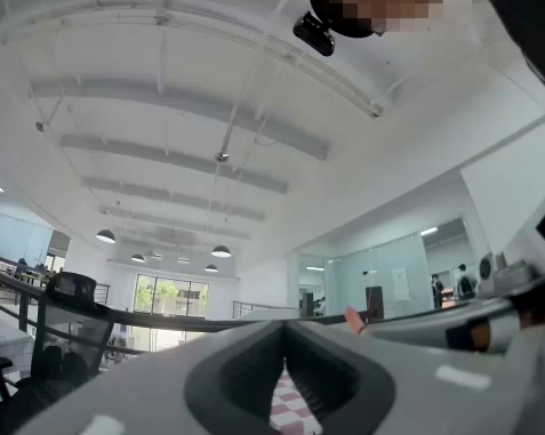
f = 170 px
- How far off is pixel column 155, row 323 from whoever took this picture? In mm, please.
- About 771 mm.
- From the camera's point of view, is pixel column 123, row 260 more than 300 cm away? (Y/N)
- Y.
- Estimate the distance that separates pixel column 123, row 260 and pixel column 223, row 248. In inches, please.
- About 172 in.
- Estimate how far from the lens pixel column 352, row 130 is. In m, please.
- About 2.57 m.
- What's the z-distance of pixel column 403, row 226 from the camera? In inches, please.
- About 116 in.
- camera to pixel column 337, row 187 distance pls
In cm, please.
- About 275 cm.
